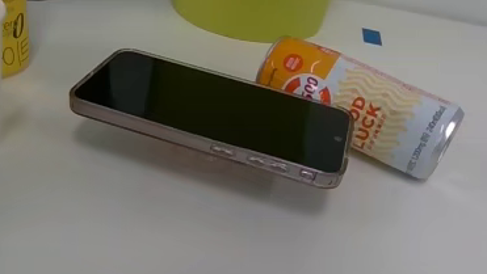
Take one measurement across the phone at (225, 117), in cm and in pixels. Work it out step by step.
True size ≈ 16.2 cm
Edges: (85, 76), (347, 153)
Size in the image = √((347 - 85)² + (153 - 76)²) = 273 px
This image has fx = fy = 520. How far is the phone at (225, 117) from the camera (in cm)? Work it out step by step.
Distance = focal length × true size / size in the image = 520 × 16.2 / 273 = 30.9 cm
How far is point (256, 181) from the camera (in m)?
0.320
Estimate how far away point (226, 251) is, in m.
0.271
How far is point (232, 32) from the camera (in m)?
0.477
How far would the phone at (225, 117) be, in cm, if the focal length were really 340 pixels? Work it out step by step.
Distance = focal length × true size / size in the image = 340 × 16.2 / 273 = 20.2 cm
